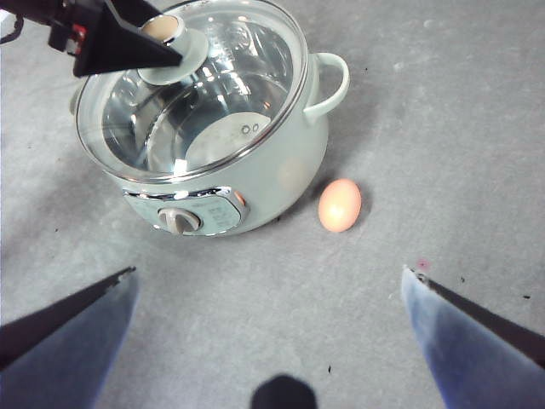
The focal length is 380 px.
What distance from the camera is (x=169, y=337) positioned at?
401 millimetres

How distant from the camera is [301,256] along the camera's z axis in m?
0.409

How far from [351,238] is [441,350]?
29.8cm

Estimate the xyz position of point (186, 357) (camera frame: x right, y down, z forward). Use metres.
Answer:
(-0.093, 0.155, 0.388)

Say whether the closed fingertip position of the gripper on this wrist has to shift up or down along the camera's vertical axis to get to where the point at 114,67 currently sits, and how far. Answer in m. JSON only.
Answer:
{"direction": "up", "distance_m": 0.135}

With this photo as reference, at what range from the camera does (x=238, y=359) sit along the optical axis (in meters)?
0.375

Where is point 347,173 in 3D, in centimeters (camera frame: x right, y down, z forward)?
(7.8, -3.5, 44.4)

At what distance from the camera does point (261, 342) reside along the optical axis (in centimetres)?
37.7

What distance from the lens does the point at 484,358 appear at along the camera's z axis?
92 millimetres

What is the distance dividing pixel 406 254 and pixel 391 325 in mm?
72

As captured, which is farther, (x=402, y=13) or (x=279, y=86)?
(x=402, y=13)

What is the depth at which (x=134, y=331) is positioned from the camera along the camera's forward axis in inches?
16.29

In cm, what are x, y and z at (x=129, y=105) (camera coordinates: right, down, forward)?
(-17.1, -11.2, 43.8)

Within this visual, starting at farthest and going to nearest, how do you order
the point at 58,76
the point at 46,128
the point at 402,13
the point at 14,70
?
the point at 14,70
the point at 58,76
the point at 46,128
the point at 402,13

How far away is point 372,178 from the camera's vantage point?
43.2 cm

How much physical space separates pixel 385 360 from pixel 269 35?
0.340 meters

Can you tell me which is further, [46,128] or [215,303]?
[46,128]

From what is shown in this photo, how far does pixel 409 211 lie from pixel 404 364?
0.150 metres

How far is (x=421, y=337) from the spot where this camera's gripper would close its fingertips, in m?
0.049

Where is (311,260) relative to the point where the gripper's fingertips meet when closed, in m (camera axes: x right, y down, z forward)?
(0.034, 0.034, 0.271)

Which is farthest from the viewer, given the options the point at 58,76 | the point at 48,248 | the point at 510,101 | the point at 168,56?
the point at 58,76

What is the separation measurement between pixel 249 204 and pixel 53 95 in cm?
48.7

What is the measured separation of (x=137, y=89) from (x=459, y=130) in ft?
1.209

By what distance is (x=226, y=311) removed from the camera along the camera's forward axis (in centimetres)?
40.1

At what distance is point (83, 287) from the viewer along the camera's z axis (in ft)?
1.494

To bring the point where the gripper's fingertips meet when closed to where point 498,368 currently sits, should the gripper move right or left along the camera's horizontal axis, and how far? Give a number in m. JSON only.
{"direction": "right", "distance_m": 0.050}

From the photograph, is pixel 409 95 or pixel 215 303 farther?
pixel 409 95
